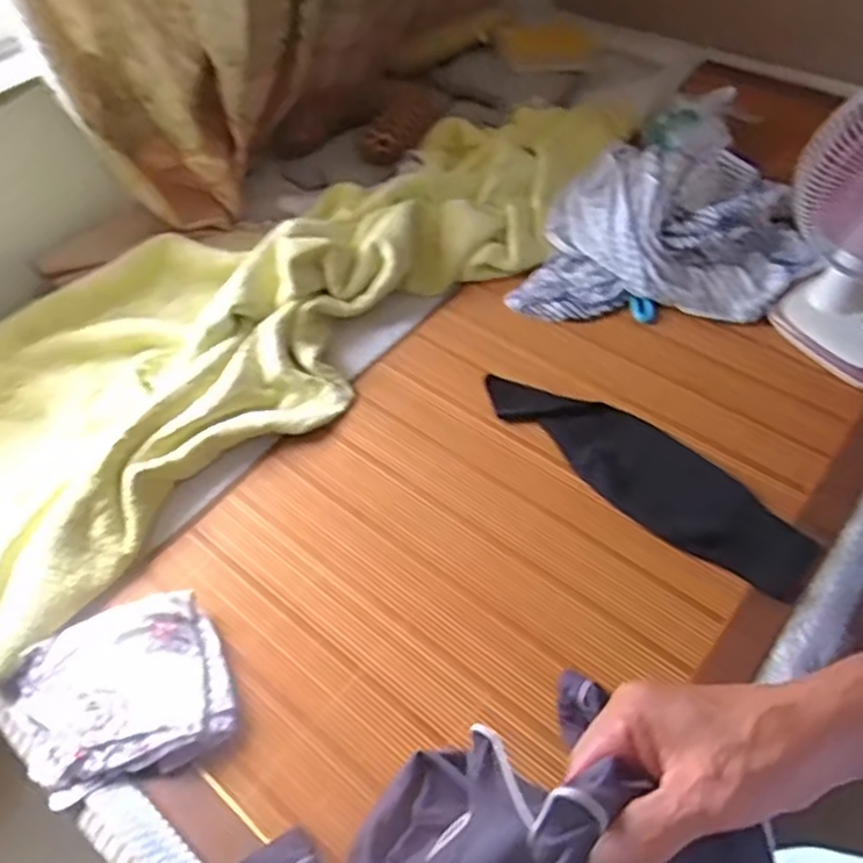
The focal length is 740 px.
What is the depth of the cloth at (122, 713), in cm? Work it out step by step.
Edges: (16, 733), (224, 657)
Physical span ≈ 28.4 cm
Apparent span = √((224 - 16)² + (733 - 657)²) = 221 px
Distance from the camera = focal length × physical span / apparent span = 740 × 28.4 / 221 = 95.1 cm
